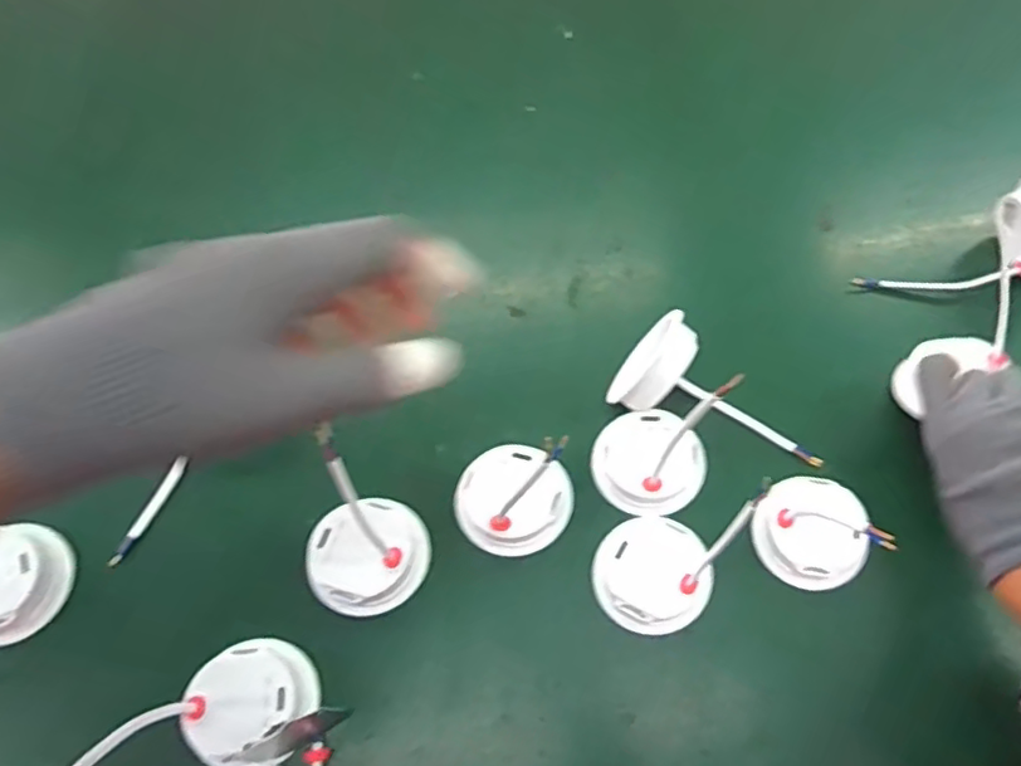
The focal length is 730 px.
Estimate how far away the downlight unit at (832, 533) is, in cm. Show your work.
Edge pixels: (776, 481), (849, 581)
Actual size ≈ 7.8 cm
Size in the image = √((849 - 776)² + (581 - 481)²) = 124 px
Depth = focal length · actual size / size in the image = 730 · 7.8 / 124 = 45.9 cm
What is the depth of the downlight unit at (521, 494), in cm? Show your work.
Edge pixels: (452, 500), (574, 500)
Actual size ≈ 7.8 cm
Size in the image = 574 - 452 = 122 px
Depth = focal length · actual size / size in the image = 730 · 7.8 / 122 = 46.7 cm
